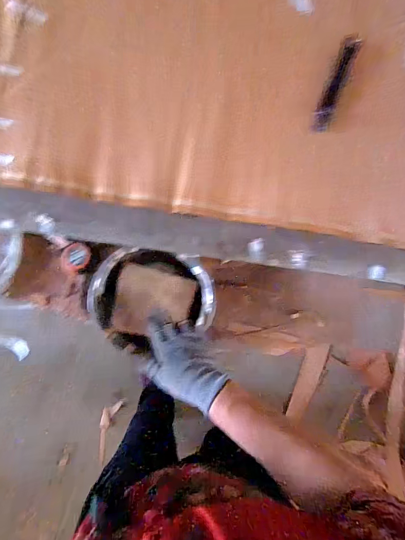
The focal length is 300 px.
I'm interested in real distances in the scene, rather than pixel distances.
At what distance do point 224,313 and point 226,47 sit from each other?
1.430ft

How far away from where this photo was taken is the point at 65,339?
115.7 cm

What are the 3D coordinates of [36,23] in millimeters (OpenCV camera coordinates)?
(-221, -328, 406)

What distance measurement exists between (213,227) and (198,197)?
0.146 ft

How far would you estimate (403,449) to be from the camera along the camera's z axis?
1134 millimetres

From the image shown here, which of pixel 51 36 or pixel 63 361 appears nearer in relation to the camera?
pixel 51 36

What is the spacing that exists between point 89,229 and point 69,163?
89mm

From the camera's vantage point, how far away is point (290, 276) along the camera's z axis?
0.60m

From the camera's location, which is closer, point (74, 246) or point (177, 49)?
point (177, 49)

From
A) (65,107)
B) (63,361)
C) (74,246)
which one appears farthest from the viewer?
(63,361)

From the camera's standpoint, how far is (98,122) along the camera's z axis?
409 millimetres

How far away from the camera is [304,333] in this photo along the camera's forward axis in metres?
0.59

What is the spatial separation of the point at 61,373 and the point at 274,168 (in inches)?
43.35

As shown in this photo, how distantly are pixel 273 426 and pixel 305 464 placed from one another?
50mm

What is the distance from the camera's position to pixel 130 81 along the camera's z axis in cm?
41.7

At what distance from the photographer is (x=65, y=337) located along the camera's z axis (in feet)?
3.78

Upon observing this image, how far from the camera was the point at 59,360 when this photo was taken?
1.15m

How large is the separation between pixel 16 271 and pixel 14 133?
0.26 metres

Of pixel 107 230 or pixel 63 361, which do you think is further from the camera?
pixel 63 361

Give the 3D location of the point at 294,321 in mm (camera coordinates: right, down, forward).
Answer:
(179, 101, 595)

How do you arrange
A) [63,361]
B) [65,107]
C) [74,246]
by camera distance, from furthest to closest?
[63,361]
[74,246]
[65,107]

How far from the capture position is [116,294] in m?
0.53

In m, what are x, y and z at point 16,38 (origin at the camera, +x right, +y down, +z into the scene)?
(-0.246, -0.306, 0.403)
